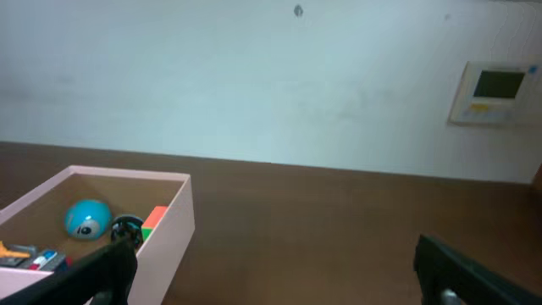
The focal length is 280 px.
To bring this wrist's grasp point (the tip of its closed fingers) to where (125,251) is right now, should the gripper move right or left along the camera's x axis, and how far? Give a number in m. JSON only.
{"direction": "left", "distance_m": 0.047}

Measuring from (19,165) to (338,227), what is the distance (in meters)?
0.69

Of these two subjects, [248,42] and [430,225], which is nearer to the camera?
[430,225]

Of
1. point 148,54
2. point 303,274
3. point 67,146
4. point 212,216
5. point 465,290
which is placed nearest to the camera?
point 465,290

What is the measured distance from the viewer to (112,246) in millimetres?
84

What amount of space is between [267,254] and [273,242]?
2.7 cm

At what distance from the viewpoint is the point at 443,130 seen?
606 mm

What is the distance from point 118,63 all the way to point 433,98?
2.276ft

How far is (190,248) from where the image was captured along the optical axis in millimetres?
406

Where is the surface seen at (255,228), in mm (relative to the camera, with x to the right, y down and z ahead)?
(-22, 127, 454)

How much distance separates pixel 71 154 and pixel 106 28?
31.3cm

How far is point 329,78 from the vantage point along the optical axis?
584 millimetres

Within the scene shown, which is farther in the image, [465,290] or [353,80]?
[353,80]

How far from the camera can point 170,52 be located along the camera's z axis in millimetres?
592

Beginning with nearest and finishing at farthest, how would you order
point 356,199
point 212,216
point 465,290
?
1. point 465,290
2. point 212,216
3. point 356,199

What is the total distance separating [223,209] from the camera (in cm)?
49.5

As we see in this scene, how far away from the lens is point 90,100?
0.66m

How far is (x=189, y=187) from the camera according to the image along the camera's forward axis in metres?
0.40

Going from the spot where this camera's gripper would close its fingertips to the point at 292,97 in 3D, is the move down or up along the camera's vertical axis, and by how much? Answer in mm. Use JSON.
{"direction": "up", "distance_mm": 154}

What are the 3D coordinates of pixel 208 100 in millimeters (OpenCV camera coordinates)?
(-137, -117, 630)

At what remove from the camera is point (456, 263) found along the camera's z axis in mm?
72

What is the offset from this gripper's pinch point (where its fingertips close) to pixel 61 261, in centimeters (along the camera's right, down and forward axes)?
(-22.9, 8.7, 20.6)

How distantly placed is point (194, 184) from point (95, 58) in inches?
14.47

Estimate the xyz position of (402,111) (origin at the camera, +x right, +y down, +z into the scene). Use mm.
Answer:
(293, -88, 598)

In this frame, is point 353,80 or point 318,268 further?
point 353,80

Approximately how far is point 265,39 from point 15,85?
2.018 ft

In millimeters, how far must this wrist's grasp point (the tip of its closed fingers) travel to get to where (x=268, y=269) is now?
311
